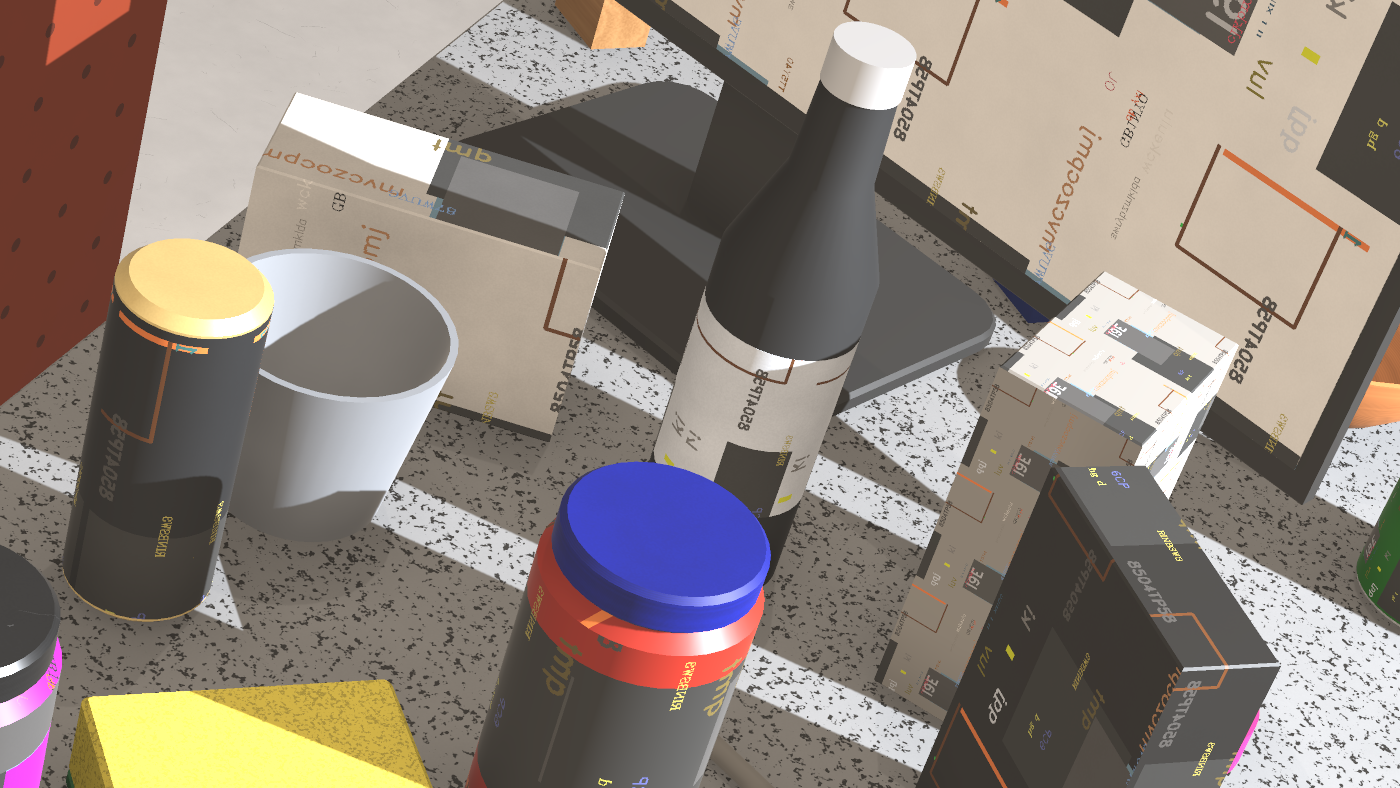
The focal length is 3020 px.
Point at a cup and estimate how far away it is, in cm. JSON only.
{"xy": [338, 349], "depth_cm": 115.0}
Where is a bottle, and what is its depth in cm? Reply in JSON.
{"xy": [790, 294], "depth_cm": 107.6}
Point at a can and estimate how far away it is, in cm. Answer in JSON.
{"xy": [166, 428], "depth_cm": 100.6}
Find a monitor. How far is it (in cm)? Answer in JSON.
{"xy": [1045, 183], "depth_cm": 120.6}
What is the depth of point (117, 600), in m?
1.051
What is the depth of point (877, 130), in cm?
105.5
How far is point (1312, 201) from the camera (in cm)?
112.3
